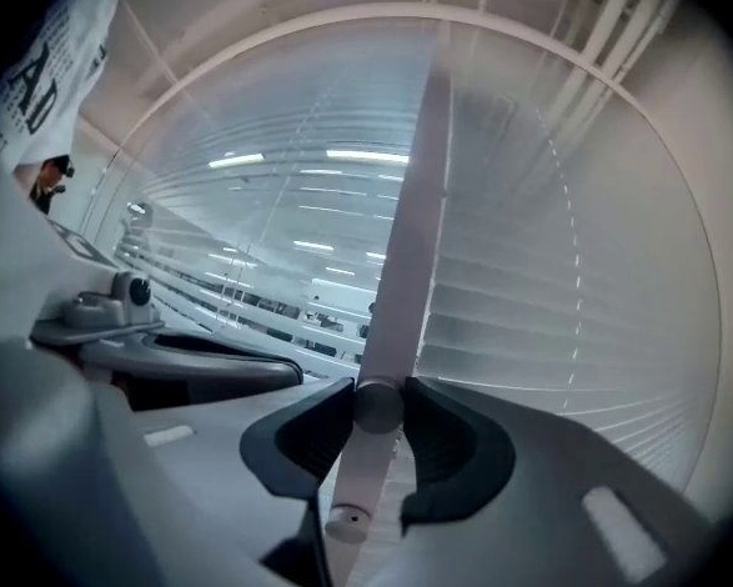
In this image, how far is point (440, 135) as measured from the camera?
0.396 feet

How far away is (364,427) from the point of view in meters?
0.096

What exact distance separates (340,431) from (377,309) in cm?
7.2

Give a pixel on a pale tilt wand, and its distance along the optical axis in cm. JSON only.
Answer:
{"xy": [378, 406], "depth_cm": 9.6}

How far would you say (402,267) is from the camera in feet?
0.363

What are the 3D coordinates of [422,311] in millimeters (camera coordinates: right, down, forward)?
(33, 11, 108)

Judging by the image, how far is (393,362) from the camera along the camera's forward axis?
4.10 inches

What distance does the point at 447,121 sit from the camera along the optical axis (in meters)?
0.121

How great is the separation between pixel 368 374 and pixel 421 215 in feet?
0.341

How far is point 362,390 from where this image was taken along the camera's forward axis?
3.80 inches

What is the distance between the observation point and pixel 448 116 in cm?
12.2

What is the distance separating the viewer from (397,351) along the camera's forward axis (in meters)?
0.105

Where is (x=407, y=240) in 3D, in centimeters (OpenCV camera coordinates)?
(2.6, -3.3, 11.3)

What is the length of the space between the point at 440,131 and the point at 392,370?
0.187 meters
